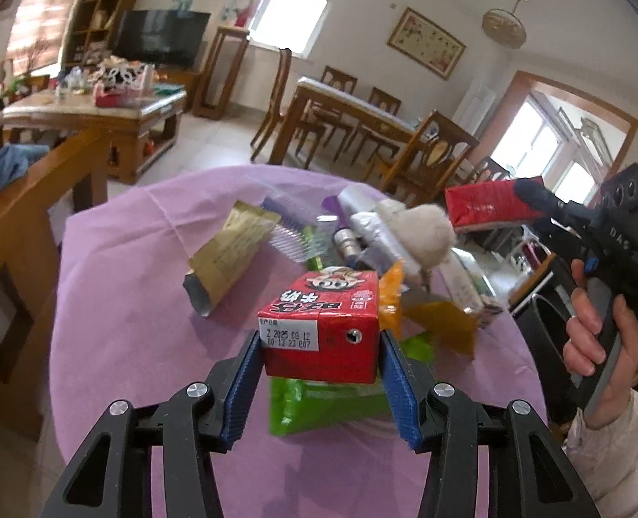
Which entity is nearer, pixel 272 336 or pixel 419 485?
pixel 272 336

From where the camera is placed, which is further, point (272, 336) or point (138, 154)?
point (138, 154)

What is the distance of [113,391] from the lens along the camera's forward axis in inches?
5.08

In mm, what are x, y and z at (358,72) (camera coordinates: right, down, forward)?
(478, -2255, 2730)

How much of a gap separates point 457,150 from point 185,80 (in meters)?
2.745

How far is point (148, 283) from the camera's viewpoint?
20.3 cm

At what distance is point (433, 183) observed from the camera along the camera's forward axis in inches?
72.67

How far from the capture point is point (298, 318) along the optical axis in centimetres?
11.1

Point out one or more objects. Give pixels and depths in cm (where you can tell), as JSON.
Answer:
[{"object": "foil pouch", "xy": [230, 254], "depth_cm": 20.9}, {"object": "milk carton", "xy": [322, 326], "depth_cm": 11.0}, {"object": "flat wrapper", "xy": [316, 405]}, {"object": "coffee table", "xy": [93, 112]}, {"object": "dining table", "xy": [350, 108], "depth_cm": 170.1}, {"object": "round table", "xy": [147, 259], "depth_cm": 22.1}]

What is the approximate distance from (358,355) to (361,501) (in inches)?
5.29

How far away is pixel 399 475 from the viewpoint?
0.520 feet

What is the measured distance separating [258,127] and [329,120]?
31.15 inches

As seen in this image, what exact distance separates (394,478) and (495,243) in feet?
11.296

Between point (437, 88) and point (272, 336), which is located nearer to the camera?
point (272, 336)

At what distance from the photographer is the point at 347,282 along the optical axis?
157mm

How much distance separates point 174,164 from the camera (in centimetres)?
166.1

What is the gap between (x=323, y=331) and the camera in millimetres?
110

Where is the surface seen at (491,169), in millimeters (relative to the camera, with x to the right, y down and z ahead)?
(1831, -977, 2396)
